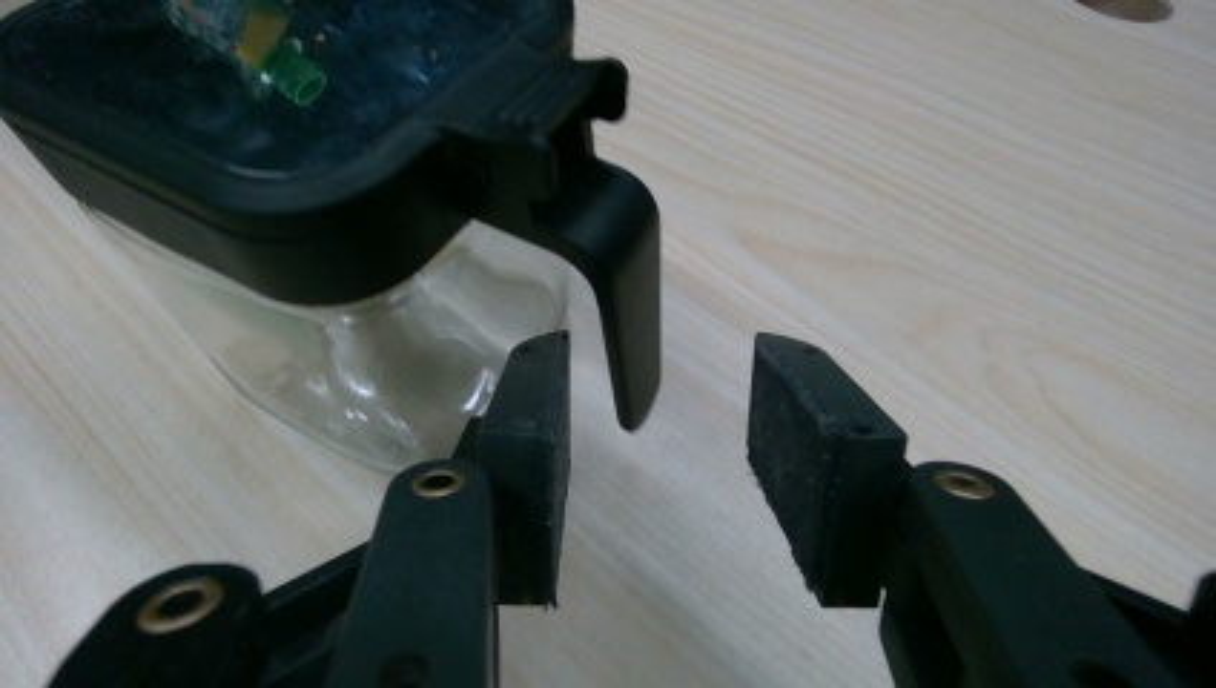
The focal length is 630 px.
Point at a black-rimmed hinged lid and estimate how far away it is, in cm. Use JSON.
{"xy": [293, 133], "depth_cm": 8.3}
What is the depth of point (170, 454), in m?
0.149
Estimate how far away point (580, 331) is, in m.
0.177
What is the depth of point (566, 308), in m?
0.181
